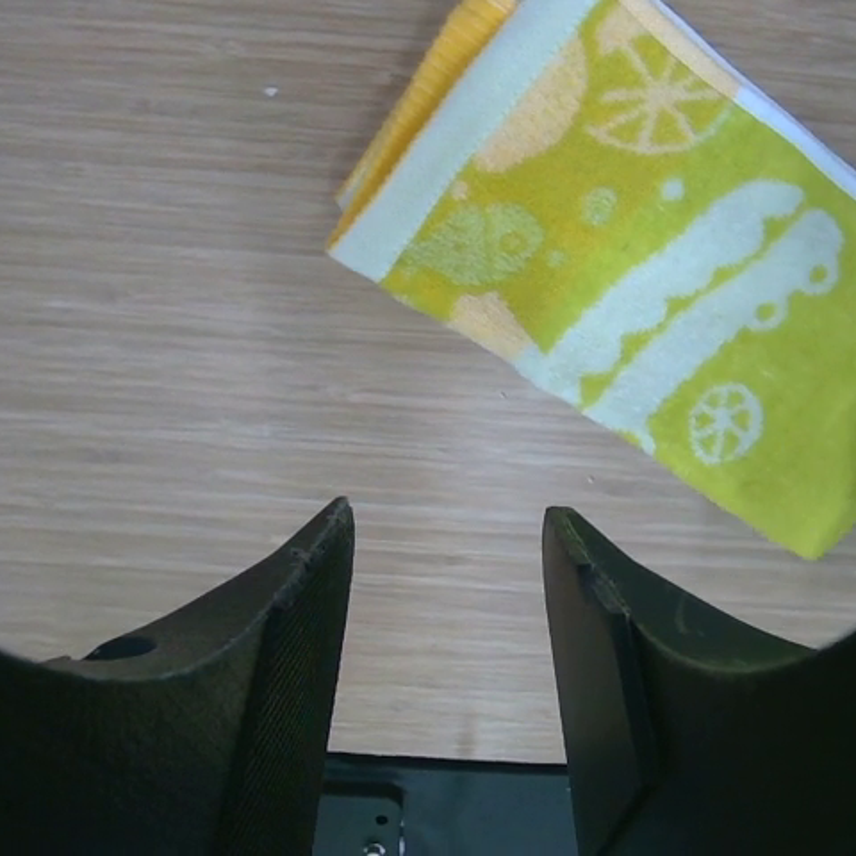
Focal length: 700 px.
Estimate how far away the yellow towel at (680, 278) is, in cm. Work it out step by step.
Actual size ≈ 12.6 cm
Opposite edges: (591, 418), (787, 114)
Size in pixels = √((787 − 591)² + (418 − 114)²) = 362 px
Distance from the camera = focal length × actual size ÷ size in pixels = 700 × 12.6 ÷ 362 = 24.4 cm
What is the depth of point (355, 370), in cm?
28.1
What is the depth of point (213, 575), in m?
0.312
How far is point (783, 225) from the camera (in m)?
0.250
